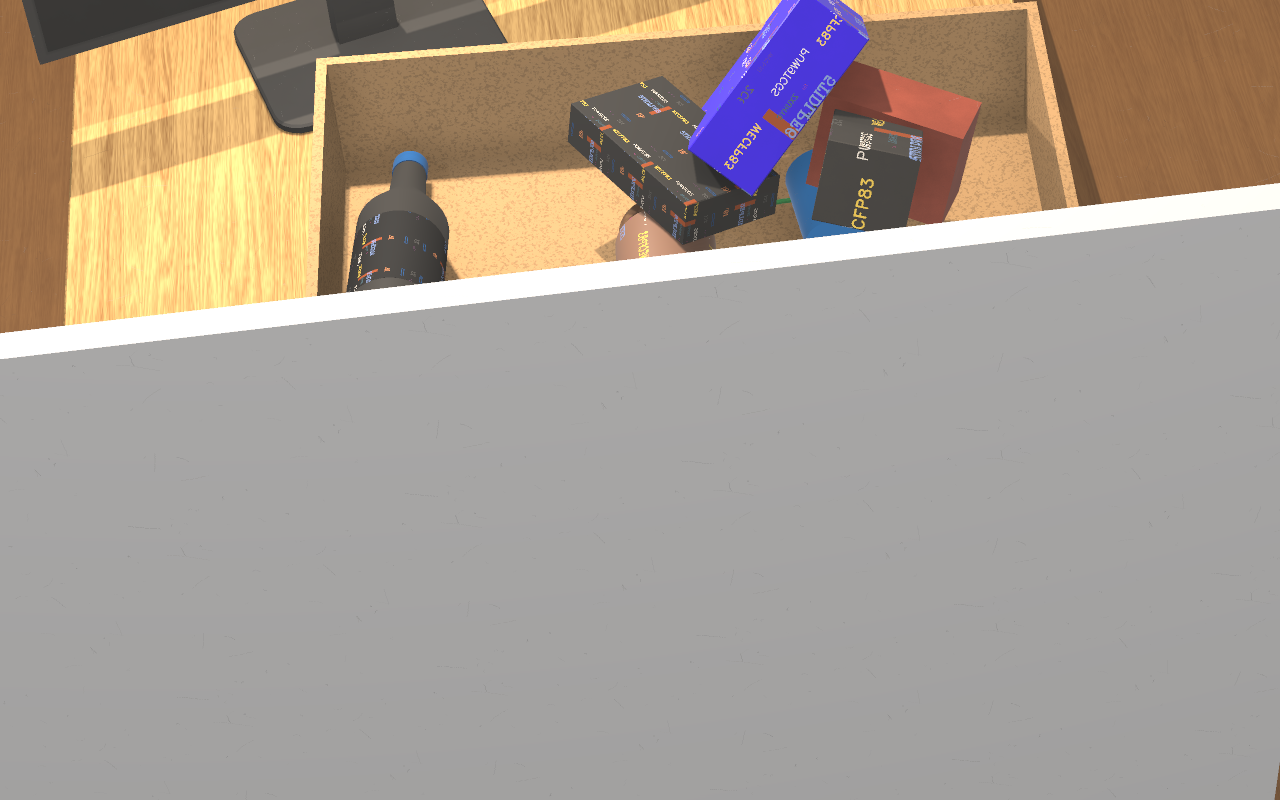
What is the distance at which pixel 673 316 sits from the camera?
1686 mm

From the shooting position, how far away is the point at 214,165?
2.650 meters

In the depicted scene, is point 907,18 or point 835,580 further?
point 907,18

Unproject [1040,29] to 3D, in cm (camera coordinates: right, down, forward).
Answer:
(32.9, -30.4, 251.7)

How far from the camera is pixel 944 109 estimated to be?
7.859ft

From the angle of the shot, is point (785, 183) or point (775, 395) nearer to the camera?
point (775, 395)

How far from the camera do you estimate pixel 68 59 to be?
373.4 centimetres

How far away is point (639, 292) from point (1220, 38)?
2.098 metres

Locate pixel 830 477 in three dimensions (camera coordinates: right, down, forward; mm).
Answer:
(112, 45, 1795)

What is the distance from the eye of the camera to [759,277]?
1671 mm

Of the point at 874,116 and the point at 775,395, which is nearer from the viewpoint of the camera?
the point at 775,395

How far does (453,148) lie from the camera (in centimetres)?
262.0

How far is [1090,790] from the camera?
2.049 metres

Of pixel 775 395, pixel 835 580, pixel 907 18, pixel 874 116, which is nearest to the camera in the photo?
pixel 775 395

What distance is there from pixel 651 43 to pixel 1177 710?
0.817 metres

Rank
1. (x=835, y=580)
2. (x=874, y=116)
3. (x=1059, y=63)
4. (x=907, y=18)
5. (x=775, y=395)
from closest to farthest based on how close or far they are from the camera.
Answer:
(x=775, y=395) → (x=835, y=580) → (x=874, y=116) → (x=907, y=18) → (x=1059, y=63)

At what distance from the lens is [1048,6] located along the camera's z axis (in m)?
3.679

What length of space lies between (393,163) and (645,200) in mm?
284

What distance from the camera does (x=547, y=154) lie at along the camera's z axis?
2.627 m

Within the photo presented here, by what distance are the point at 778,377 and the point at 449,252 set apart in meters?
0.863

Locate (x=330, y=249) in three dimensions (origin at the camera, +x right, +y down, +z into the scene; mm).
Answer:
(-250, -121, 2472)

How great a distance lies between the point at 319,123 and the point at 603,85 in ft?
0.810

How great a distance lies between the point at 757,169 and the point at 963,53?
28.6cm
